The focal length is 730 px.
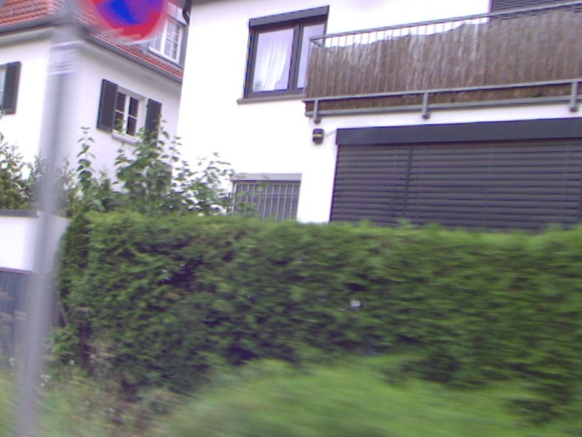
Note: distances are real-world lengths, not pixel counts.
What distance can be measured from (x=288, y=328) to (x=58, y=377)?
3.06 metres

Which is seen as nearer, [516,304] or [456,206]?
[516,304]

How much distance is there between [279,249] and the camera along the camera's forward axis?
237 inches

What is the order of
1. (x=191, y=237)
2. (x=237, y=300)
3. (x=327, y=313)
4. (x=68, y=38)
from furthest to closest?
(x=191, y=237) > (x=237, y=300) > (x=327, y=313) > (x=68, y=38)

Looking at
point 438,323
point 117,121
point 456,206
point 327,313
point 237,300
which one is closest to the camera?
point 438,323

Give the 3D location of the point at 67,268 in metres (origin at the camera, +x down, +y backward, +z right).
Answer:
(0.51, -7.68, -2.43)

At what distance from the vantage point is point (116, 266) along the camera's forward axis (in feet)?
23.1

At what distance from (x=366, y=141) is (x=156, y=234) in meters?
4.61

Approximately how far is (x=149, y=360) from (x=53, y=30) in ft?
16.0

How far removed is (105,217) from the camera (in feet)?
23.8

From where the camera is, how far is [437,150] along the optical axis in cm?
1032

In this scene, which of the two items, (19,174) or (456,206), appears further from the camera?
(19,174)

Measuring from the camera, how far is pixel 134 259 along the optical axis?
6.97 metres

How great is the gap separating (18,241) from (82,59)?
5.96 meters

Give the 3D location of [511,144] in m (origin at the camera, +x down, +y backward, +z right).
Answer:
(-0.87, -9.86, 2.70)

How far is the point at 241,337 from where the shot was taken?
629 cm

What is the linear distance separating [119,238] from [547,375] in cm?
398

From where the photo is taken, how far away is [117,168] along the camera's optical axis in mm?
8128

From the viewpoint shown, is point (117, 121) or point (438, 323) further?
point (117, 121)

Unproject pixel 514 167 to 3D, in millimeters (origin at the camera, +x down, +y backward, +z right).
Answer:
(-591, -9794, 2727)

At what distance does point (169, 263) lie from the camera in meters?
6.71

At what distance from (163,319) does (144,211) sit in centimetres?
196

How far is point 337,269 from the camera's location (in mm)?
5764
